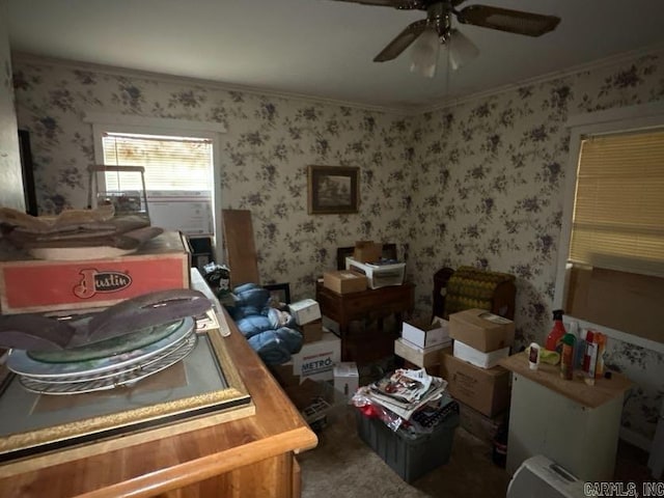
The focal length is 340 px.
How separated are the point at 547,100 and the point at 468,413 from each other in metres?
2.27

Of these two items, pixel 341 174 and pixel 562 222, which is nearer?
pixel 562 222

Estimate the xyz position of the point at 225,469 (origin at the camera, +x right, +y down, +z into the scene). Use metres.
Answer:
(-0.14, 0.28, 0.44)

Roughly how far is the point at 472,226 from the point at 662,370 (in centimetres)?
157

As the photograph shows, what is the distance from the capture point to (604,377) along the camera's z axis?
175 centimetres

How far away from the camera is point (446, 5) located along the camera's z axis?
1.18 meters

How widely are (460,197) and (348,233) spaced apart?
3.63 ft

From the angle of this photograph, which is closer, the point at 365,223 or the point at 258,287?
the point at 258,287

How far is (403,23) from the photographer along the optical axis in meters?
1.74

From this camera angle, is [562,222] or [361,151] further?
[361,151]

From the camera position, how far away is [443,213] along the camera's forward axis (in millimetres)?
3371

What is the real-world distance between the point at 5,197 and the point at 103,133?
1900 millimetres

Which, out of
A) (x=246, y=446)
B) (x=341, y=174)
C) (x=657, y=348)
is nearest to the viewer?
(x=246, y=446)

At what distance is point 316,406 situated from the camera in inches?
93.4

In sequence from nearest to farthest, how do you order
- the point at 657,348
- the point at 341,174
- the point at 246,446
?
1. the point at 246,446
2. the point at 657,348
3. the point at 341,174

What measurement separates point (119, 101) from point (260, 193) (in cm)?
118

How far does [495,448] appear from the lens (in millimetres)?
2029

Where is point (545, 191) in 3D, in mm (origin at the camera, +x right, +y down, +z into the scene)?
(1583, -427, 2561)

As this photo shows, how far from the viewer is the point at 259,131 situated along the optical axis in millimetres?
2912

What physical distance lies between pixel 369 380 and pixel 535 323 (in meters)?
1.41

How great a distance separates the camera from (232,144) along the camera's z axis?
2.82m

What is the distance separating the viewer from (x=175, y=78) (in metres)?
2.54

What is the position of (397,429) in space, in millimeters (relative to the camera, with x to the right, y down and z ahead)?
(361, 987, 1891)
